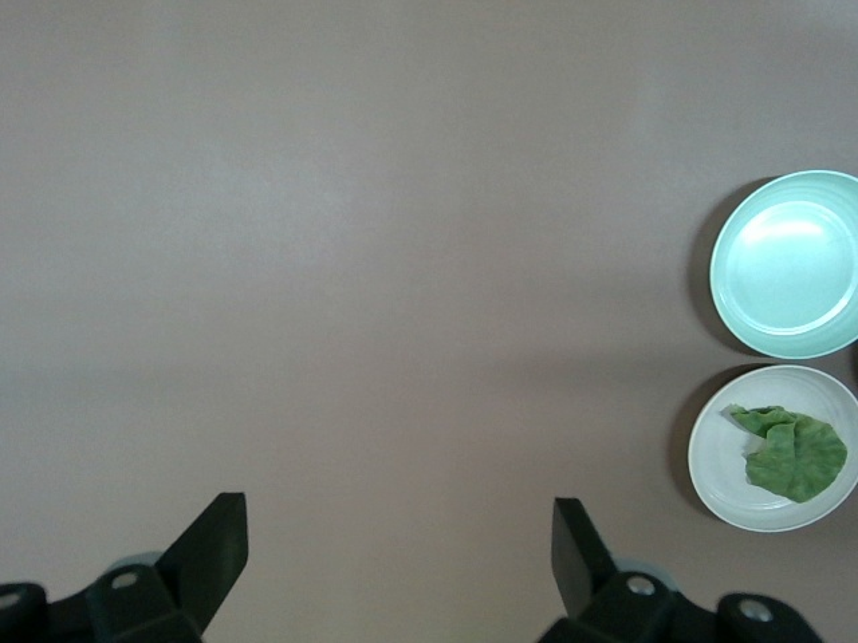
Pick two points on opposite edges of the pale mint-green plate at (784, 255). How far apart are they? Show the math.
Real size ≈ 19.2 cm
Opposite edges: (784, 177), (784, 356)
Size in the image = 356 - 177 = 179 px
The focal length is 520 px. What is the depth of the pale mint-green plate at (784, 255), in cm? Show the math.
Distance = focal length × real size / size in the image = 520 × 19.2 / 179 = 55.8 cm
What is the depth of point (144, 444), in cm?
61.3
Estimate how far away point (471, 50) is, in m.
0.54
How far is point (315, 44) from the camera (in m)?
0.54
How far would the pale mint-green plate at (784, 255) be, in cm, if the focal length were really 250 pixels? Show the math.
Distance = focal length × real size / size in the image = 250 × 19.2 / 179 = 26.8 cm
